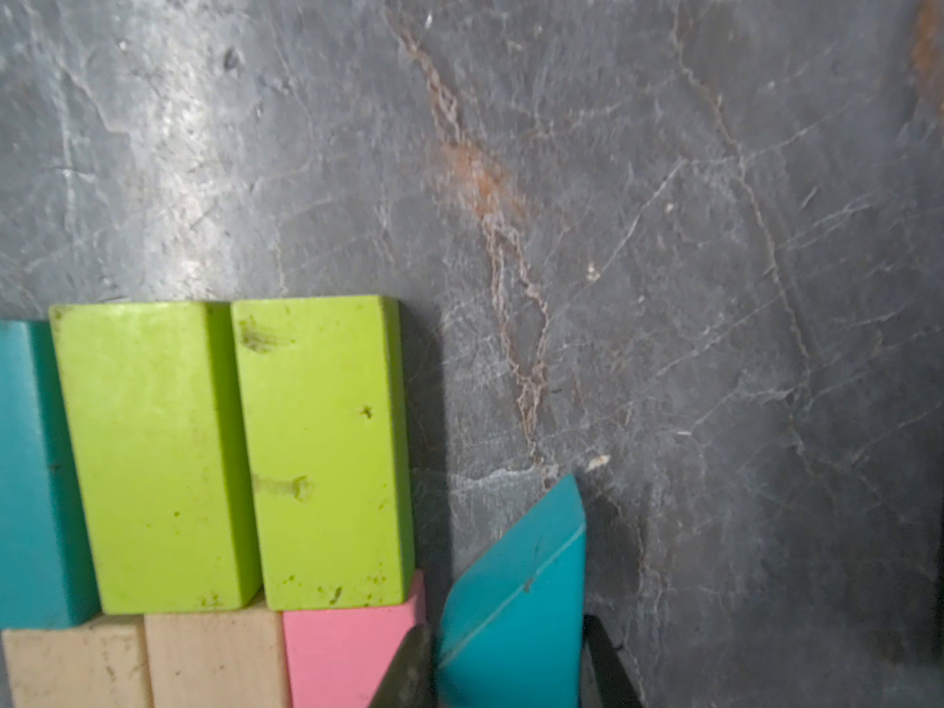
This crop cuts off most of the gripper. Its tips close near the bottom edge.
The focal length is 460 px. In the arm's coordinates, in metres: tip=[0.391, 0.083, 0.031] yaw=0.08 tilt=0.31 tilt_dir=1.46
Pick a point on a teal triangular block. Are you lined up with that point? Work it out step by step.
Teal triangular block: at (518, 644)
Going straight down, the gripper lands at: (499, 664)
Error right in the image: about 0.002 m
Error up in the image: about 0.013 m
Image right, in the arm's axes = (cos(yaw), sin(yaw)) = (cos(0.08), sin(0.08)) = (0.997, 0.080)
Image up, in the arm's axes = (-sin(yaw), cos(yaw)) = (-0.080, 0.997)
Move = error right * image right + error up * image up = 0.002 * (0.997, 0.080) + 0.013 * (-0.080, 0.997) = (0.001, 0.013) m
Target = tip + move = (0.391, 0.083) + (0.001, 0.013) = (0.392, 0.096) m
Distance to move = sqrt(0.001^2 + 0.013^2) = 0.013 m
Lined up (within 0.02 m)? 0.013 < 0.02, so yes
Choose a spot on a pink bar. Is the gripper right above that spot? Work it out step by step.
Pink bar: at (340, 680)
Going straight down, the gripper lands at: (499, 664)
Error right in the image: about -0.035 m
Error up in the image: about -0.008 m
Image right, in the arm's axes = (cos(yaw), sin(yaw)) = (cos(0.08), sin(0.08)) = (0.997, 0.080)
Image up, in the arm's axes = (-sin(yaw), cos(yaw)) = (-0.080, 0.997)
Move = error right * image right + error up * image up = -0.035 * (0.997, 0.080) + (-0.008) * (-0.080, 0.997) = (-0.034, -0.011) m
Target = tip + move = (0.391, 0.083) + (-0.034, -0.011) = (0.357, 0.072) m
Distance to move = sqrt((-0.034)^2 + (-0.011)^2) = 0.036 m
Lined up (within 0.02 m)? 0.036 >= 0.02, so no
